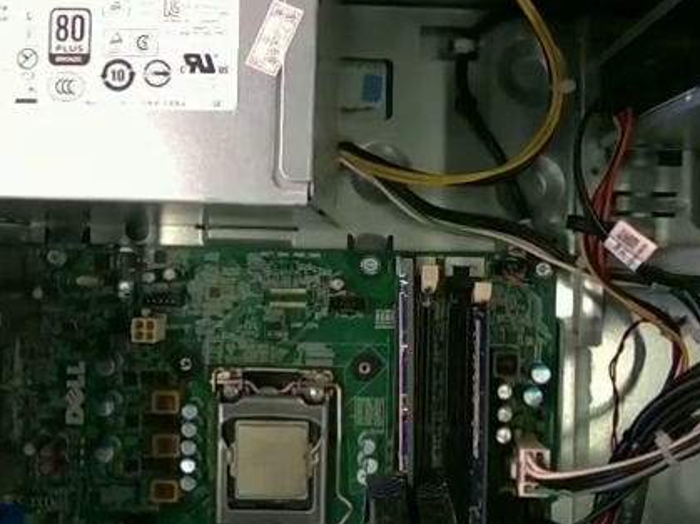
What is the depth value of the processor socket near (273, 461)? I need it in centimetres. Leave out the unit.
27.4
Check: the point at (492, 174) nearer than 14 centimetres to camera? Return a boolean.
False
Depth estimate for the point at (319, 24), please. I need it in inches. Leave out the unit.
5.5
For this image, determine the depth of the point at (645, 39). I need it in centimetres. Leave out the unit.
23.2
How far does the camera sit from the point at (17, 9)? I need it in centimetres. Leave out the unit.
13.8
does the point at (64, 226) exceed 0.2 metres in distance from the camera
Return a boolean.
True
